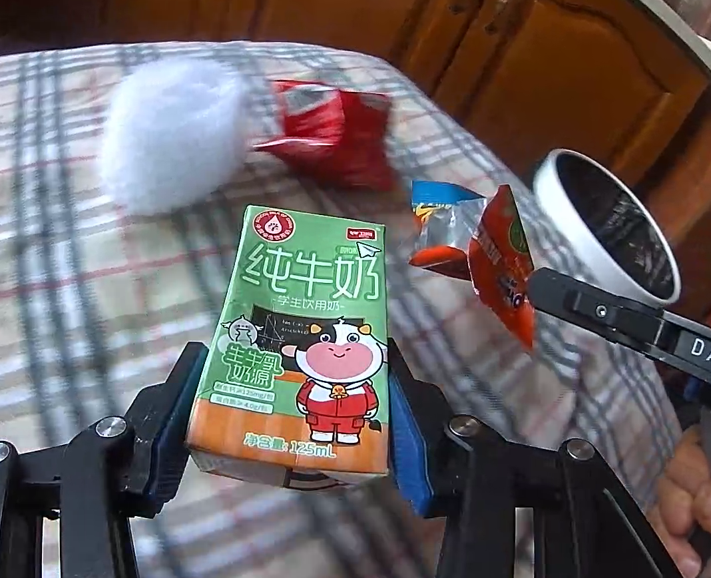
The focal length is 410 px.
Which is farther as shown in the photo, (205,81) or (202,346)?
(205,81)

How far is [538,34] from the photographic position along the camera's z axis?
22.04 inches

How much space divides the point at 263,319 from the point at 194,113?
0.108 m

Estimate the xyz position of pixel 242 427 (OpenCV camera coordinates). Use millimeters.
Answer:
(-24, 32, 87)

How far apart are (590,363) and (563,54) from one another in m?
0.593

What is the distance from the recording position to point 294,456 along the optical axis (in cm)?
8.6

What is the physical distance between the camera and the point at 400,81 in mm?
347

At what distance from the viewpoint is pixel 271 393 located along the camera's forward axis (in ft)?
0.304

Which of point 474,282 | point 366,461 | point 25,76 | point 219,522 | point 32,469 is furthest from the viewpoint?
point 25,76

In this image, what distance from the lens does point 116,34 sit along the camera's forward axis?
29.60 inches

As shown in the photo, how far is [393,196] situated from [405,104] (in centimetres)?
12.1

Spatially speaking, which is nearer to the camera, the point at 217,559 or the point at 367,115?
the point at 217,559

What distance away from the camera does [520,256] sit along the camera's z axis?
0.175 metres

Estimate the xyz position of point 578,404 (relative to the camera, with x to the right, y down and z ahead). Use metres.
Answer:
(0.135, 0.071, 0.214)

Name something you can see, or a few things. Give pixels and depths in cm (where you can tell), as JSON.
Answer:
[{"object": "crumpled red wrapper", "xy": [333, 134], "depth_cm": 20.5}, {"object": "white foam net", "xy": [174, 141]}, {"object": "round bin", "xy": [610, 234], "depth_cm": 44.0}, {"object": "green milk carton", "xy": [300, 334], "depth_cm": 10.3}]

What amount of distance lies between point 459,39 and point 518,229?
60.4 centimetres

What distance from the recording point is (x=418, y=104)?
33.2 centimetres

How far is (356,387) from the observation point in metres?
0.098
